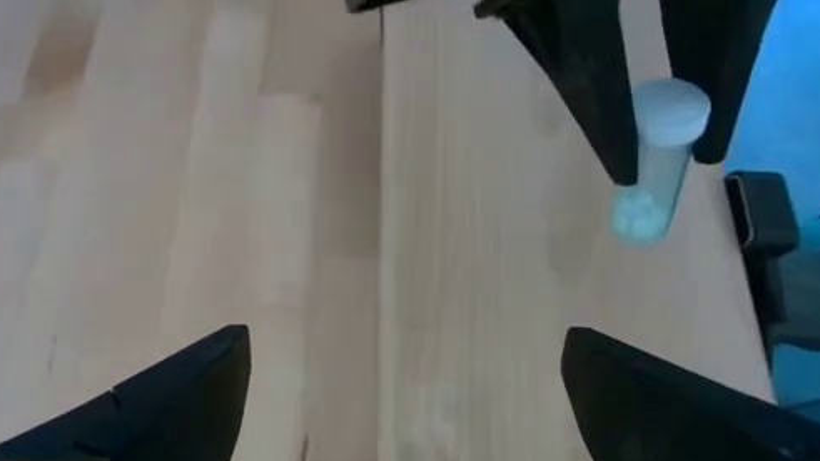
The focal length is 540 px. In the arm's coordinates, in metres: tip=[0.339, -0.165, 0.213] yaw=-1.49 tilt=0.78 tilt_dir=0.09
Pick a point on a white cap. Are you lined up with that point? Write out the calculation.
White cap: at (672, 102)
Going straight down, the gripper lands at: (382, 452)
Error right in the image ~ 0.092 m
Error up in the image ~ 0.091 m
Image right, in the arm's axes = (cos(yaw), sin(yaw)) = (cos(-1.49), sin(-1.49)) = (0.081, -0.997)
Image up, in the arm's axes = (-sin(yaw), cos(yaw)) = (0.997, 0.081)
Move = error right * image right + error up * image up = 0.092 * (0.081, -0.997) + 0.091 * (0.997, 0.081) = (0.098, -0.084) m
Goal = tip + move = (0.339, -0.165) + (0.098, -0.084) = (0.437, -0.249) m
Distance to move = sqrt(0.098**2 + (-0.084)**2) = 0.129 m
Lined up (within 0.02 m)? 0.129 >= 0.02, so no
